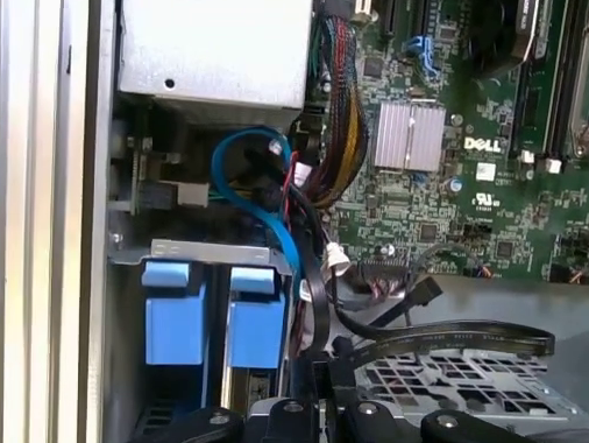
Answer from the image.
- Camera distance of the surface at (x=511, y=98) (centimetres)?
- roughly 31.5 cm
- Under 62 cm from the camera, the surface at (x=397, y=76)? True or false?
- true
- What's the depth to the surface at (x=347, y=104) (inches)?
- roughly 9.0 in
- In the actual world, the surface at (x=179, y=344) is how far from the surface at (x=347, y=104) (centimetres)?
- roughly 13.7 cm
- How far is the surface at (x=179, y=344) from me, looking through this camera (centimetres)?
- roughly 17.3 cm
